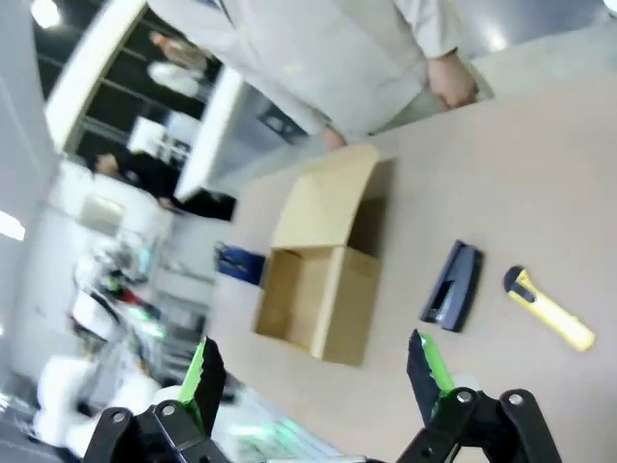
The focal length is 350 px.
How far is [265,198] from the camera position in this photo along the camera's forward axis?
105.7cm

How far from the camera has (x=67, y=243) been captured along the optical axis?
4.875m

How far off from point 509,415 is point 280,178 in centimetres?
96.5

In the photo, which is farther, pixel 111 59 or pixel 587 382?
pixel 111 59

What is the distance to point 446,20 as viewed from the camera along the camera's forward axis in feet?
1.624

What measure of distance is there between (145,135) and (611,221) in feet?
16.875

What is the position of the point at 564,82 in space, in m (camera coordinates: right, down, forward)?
(0.372, -0.229, 0.374)

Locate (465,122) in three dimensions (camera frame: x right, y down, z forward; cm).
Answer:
(25.9, -19.3, 51.8)

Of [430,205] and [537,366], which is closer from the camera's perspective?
[537,366]

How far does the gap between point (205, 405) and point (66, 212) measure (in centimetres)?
626.4

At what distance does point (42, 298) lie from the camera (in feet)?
14.887

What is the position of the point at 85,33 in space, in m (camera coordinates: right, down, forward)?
(-4.019, -3.719, 4.584)

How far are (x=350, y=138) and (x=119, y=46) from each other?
6.443 meters

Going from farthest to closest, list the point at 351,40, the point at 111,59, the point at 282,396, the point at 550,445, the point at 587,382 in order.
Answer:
the point at 111,59, the point at 282,396, the point at 351,40, the point at 587,382, the point at 550,445

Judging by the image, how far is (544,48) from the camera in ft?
3.944

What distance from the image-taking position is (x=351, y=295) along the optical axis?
551 millimetres

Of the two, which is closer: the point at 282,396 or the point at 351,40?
the point at 351,40

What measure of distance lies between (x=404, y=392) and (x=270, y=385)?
0.383 meters

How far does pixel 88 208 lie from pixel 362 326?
5.973 meters

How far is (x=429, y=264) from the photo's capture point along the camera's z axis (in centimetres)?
50.6

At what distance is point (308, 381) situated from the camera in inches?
25.65

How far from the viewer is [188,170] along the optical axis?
214.1 cm

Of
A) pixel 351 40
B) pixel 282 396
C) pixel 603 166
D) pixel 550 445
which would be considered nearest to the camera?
pixel 550 445
